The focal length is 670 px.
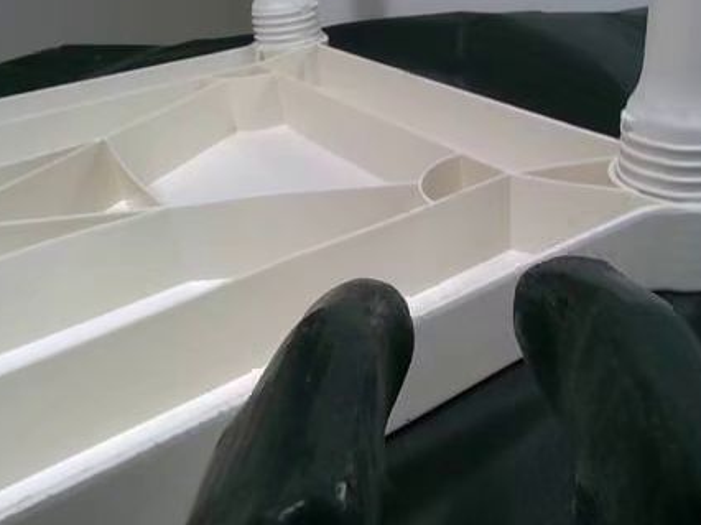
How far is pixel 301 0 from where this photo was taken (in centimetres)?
42.2

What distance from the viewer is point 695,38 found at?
0.577 feet

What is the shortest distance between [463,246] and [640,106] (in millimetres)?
71

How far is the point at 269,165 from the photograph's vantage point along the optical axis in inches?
13.45

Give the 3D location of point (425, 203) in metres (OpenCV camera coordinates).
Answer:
(0.027, -0.021, 0.235)

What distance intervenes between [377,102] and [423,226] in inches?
6.34

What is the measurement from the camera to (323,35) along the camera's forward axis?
1.445 feet

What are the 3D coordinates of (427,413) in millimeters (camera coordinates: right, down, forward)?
(20, 39, 172)

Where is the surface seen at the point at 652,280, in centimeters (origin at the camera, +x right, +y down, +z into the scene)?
(9.3, 0.6, 19.8)

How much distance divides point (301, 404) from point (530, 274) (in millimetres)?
48

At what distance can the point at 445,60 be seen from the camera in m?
0.460

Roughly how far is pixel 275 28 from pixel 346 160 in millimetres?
137

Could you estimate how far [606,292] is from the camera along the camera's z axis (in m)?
0.080

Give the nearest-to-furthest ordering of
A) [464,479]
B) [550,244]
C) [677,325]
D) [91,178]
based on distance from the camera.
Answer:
[677,325]
[464,479]
[550,244]
[91,178]

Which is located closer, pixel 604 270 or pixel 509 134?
pixel 604 270

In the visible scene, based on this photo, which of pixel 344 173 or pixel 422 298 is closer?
pixel 422 298

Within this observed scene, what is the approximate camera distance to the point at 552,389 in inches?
3.46

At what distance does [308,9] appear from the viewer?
425mm

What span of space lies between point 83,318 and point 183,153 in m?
0.148

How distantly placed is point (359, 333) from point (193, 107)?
31.3 cm

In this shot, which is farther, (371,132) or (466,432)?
(371,132)

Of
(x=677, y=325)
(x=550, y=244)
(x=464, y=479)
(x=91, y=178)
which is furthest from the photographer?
(x=91, y=178)

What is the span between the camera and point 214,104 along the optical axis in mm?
377
